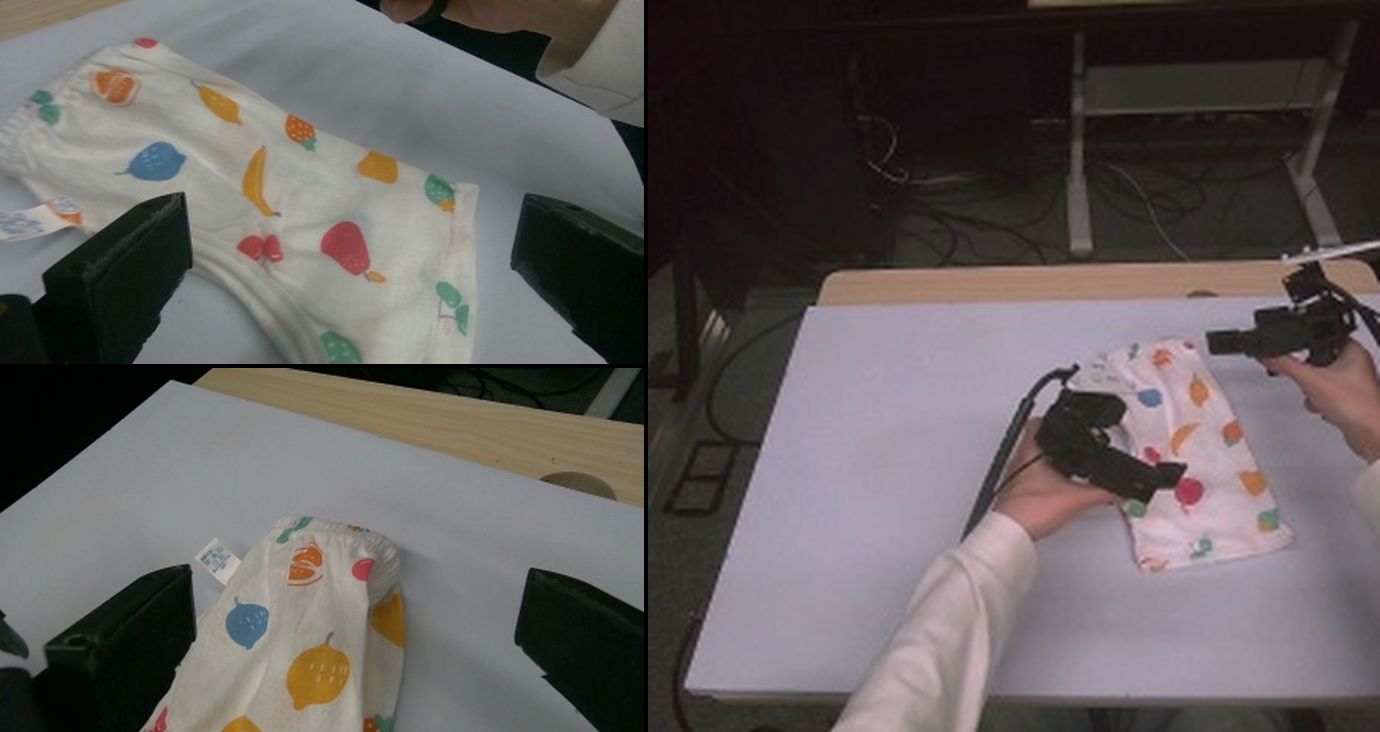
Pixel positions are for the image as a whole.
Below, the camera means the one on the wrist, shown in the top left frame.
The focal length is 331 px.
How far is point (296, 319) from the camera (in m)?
0.163
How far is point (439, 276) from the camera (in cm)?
20.1
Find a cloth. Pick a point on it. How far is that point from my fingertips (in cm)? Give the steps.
Where the fingertips would meet: pixel (350, 204), depth ≈ 11.4 cm
Cloth: pixel (304, 197), depth ≈ 21.6 cm
Forward = object depth - fingertip depth = 21.6 - 11.4 = 10.2 cm
Right of the fingertips ≈ -2.1 cm
Down from the fingertips ≈ 0.3 cm
Total distance = sqrt(forward^2 + right^2 + down^2) = sqrt(10.2^2 + (-2.1)^2 + 0.3^2) = 10.4 cm
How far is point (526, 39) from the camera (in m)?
0.392
